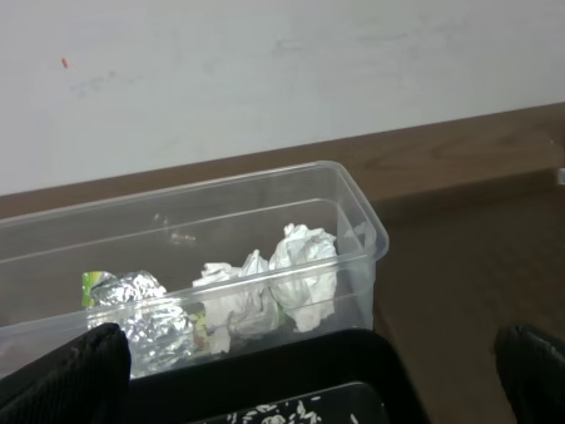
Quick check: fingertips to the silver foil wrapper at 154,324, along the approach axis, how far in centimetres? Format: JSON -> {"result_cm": 10.4}
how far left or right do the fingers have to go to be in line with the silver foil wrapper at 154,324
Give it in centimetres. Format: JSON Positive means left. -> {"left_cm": 8.7}
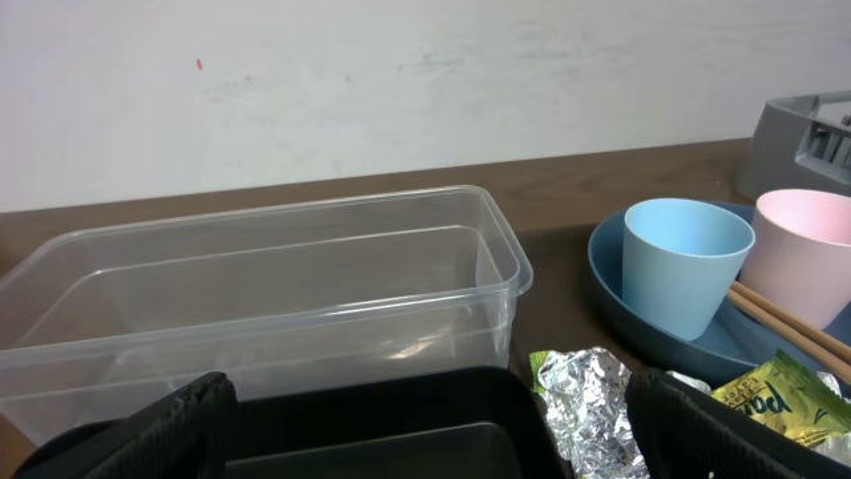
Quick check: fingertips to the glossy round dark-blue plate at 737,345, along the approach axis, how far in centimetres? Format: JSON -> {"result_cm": 16.8}
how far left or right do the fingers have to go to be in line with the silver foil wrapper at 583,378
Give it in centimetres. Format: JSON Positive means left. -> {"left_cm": -9.4}
